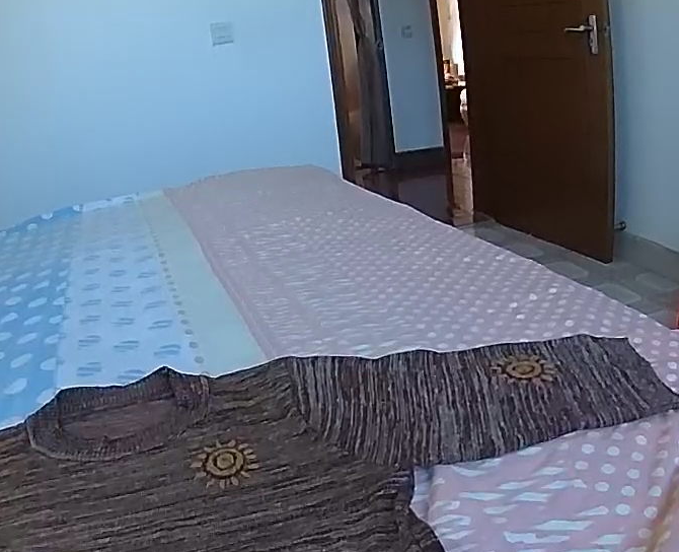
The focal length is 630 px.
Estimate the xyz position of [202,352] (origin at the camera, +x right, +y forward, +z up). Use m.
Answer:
(-0.143, 0.636, -0.078)

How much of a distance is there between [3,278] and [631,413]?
3.404ft

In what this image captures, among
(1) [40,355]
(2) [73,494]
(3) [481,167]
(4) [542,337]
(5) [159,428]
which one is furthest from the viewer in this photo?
(3) [481,167]

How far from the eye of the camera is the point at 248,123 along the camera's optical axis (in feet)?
8.078

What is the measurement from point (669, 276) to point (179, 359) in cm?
211.6

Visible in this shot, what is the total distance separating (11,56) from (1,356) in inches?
72.39

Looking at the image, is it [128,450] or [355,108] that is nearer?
[128,450]

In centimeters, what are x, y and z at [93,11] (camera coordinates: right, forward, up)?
(-91.1, 212.2, 104.6)

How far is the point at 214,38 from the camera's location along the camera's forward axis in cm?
232.9

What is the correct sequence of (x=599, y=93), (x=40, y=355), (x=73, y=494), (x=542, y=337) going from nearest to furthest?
(x=73, y=494), (x=542, y=337), (x=40, y=355), (x=599, y=93)

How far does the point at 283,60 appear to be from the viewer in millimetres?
2450

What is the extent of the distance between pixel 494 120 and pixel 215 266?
232.9 cm

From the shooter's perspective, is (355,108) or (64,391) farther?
(355,108)

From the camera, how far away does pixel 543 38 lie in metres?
2.421

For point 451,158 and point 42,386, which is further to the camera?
point 451,158

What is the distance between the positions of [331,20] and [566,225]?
1.317m

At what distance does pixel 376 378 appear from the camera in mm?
523

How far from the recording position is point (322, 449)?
1.464ft

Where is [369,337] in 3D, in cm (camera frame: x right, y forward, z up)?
(3.0, 63.3, -6.2)

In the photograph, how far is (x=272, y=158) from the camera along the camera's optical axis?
253.7 cm

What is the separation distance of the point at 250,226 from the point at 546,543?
0.827m

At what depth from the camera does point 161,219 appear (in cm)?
122.9

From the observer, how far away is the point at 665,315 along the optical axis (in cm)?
192.7
